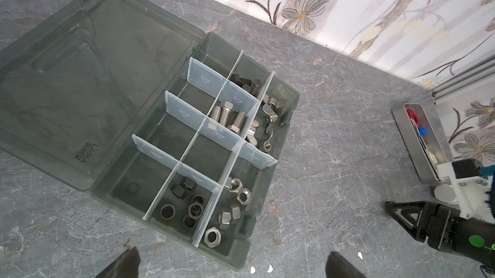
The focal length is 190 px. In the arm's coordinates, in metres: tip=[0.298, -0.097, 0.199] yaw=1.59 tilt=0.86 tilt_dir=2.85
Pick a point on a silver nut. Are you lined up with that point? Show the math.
Silver nut: pixel (212, 240)
Going straight down, the gripper lands at: (188, 239)
Offset right in the image: about 0.039 m
Offset up in the image: about -0.004 m
Image right, in the arm's axes = (cos(yaw), sin(yaw)) = (cos(1.59), sin(1.59)) = (-0.019, 1.000)
Image up, in the arm's axes = (-sin(yaw), cos(yaw)) = (-1.000, -0.019)
Move = offset right * image right + offset up * image up = 0.039 * (-0.019, 1.000) + (-0.004) * (-1.000, -0.019) = (0.003, 0.039) m
New position = tip + move = (0.298, -0.097) + (0.003, 0.039) = (0.301, -0.058) m
Length of the move = sqrt(0.003^2 + 0.039^2) = 0.039 m
Lined up (within 0.02 m)? 0.039 >= 0.02, so no
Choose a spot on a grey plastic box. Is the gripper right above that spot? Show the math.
Grey plastic box: pixel (96, 98)
Going straight down, the gripper lands at: (188, 239)
Offset right in the image: about -0.143 m
Offset up in the image: about 0.181 m
Image right, in the arm's axes = (cos(yaw), sin(yaw)) = (cos(1.59), sin(1.59)) = (-0.019, 1.000)
Image up, in the arm's axes = (-sin(yaw), cos(yaw)) = (-1.000, -0.019)
Move = offset right * image right + offset up * image up = -0.143 * (-0.019, 1.000) + 0.181 * (-1.000, -0.019) = (-0.178, -0.146) m
New position = tip + move = (0.298, -0.097) + (-0.178, -0.146) = (0.120, -0.243) m
Length of the move = sqrt((-0.178)^2 + (-0.146)^2) = 0.230 m
Lined up (within 0.02 m)? 0.230 >= 0.02, so no
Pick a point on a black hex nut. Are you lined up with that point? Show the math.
Black hex nut: pixel (189, 184)
Going straight down, the gripper lands at: (188, 239)
Offset right in the image: about 0.000 m
Offset up in the image: about 0.067 m
Image right, in the arm's axes = (cos(yaw), sin(yaw)) = (cos(1.59), sin(1.59)) = (-0.019, 1.000)
Image up, in the arm's axes = (-sin(yaw), cos(yaw)) = (-1.000, -0.019)
Move = offset right * image right + offset up * image up = 0.000 * (-0.019, 1.000) + 0.067 * (-1.000, -0.019) = (-0.067, -0.001) m
New position = tip + move = (0.298, -0.097) + (-0.067, -0.001) = (0.231, -0.098) m
Length of the move = sqrt((-0.067)^2 + (-0.001)^2) = 0.067 m
Lined up (within 0.02 m)? 0.067 >= 0.02, so no
